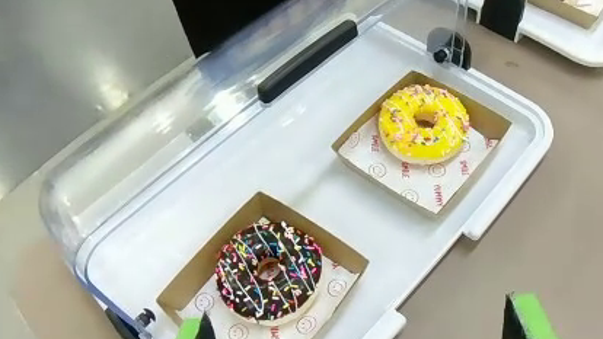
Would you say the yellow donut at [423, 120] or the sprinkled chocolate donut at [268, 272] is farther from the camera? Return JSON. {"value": "yellow donut"}
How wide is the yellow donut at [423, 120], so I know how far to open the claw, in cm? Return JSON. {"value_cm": 9.3}
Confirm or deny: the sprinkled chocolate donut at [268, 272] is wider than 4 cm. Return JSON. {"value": true}
